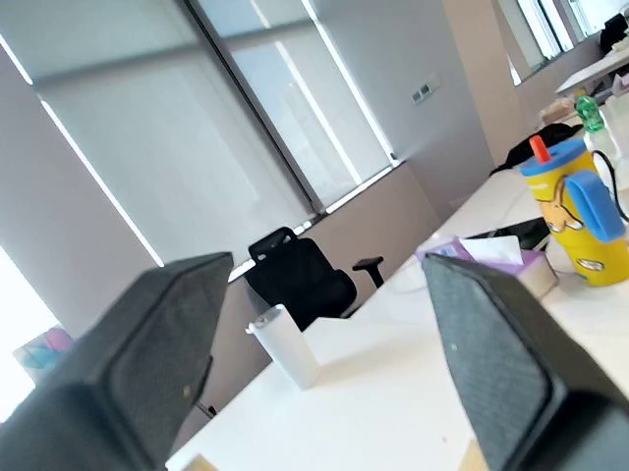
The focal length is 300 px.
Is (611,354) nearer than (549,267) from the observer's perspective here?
Yes

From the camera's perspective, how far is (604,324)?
0.381m

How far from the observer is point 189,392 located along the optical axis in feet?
0.240

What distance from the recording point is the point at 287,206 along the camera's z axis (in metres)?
2.083

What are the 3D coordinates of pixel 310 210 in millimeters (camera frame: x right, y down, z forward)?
(-70, -288, 2168)

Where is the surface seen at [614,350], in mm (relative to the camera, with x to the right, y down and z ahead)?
(344, 118, 343)

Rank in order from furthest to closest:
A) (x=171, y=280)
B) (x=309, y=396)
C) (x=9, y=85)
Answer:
(x=9, y=85) > (x=309, y=396) > (x=171, y=280)

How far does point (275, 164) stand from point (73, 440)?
7.041 feet

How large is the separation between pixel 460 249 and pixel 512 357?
1.985 feet

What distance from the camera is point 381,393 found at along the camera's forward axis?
1.609ft

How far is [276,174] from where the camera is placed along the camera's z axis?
6.811ft

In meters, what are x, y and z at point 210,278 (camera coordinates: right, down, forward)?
(-0.030, 0.008, 0.083)

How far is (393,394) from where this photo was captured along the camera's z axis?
47.4 centimetres

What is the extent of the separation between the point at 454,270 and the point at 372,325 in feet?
2.238

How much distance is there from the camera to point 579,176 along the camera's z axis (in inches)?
14.74

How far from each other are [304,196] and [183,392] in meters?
2.133

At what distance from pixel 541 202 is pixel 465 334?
1.581 ft

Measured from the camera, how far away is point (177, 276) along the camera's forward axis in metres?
0.071

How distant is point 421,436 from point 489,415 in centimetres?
38.5

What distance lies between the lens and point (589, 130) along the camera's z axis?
1052 millimetres

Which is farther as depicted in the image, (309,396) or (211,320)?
(309,396)

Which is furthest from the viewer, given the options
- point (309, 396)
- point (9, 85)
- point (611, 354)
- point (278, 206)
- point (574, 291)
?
point (278, 206)

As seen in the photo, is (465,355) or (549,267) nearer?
(465,355)
